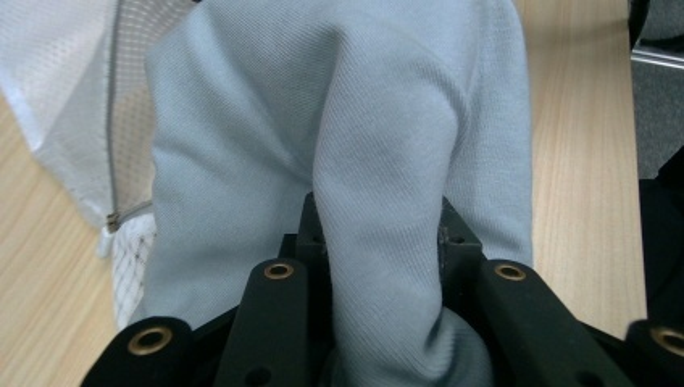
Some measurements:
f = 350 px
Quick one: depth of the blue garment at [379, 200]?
about 72mm
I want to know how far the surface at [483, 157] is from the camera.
about 92mm
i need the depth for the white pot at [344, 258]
not in view
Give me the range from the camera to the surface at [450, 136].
about 80mm
